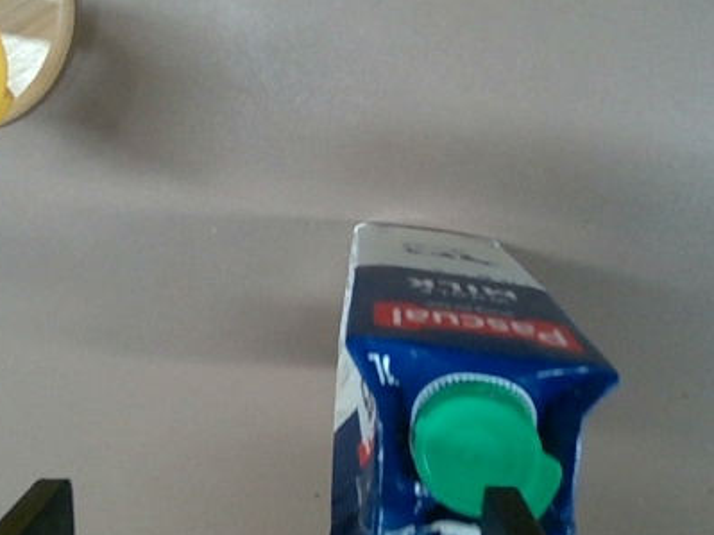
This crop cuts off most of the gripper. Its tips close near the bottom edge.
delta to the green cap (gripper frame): right 0.047 meters, up 0.023 meters, forward 0.006 meters
